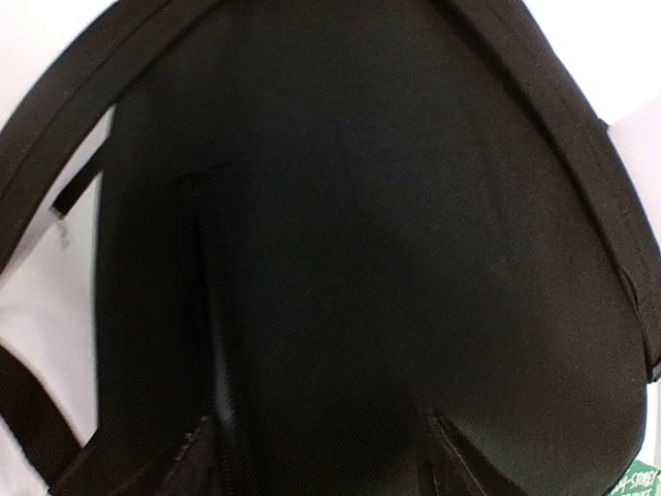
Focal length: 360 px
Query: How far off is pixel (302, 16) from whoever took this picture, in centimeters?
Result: 15.6 centimeters
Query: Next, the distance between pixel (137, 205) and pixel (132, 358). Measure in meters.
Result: 0.061 meters
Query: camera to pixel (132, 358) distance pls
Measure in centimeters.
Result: 11.7 centimeters
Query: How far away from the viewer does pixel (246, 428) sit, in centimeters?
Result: 11.2 centimeters
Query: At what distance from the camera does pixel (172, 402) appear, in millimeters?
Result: 115 millimeters
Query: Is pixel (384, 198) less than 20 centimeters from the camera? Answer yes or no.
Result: yes
